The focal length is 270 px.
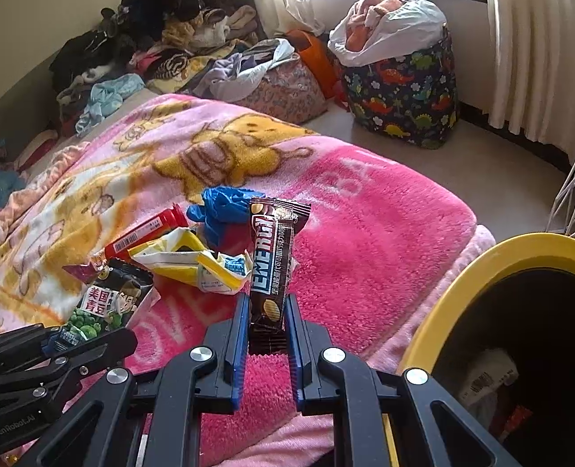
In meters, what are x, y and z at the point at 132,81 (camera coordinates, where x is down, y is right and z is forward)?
(-0.816, -0.806, 1.111)

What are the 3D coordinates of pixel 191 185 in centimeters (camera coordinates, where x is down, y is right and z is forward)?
(-6.0, -11.9, 32.2)

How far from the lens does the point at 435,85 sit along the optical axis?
2.633ft

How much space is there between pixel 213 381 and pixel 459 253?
22.5 centimetres

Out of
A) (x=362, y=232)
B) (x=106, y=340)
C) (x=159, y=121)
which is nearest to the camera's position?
(x=106, y=340)

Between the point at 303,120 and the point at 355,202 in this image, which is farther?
the point at 303,120

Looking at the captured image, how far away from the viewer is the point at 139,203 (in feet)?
1.03

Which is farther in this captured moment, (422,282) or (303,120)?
(303,120)

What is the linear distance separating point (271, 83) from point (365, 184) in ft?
3.72

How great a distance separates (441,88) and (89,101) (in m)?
1.59

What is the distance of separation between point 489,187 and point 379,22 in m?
0.72

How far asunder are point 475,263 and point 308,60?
1.47 meters

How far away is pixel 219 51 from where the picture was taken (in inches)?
53.65

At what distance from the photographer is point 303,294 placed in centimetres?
19.8

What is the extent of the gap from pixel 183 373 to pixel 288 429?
0.396 feet

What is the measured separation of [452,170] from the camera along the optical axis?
916mm

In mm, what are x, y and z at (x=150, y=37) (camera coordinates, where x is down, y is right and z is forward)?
(-1145, -765, 1126)

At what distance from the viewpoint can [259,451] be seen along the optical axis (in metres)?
0.14

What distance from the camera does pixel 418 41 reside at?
679mm

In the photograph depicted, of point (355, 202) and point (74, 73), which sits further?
point (74, 73)

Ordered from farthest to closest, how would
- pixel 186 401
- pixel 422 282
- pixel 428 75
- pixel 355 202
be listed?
pixel 428 75
pixel 355 202
pixel 422 282
pixel 186 401

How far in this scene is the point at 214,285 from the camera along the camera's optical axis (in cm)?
19.9

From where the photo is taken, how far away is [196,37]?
1.25m
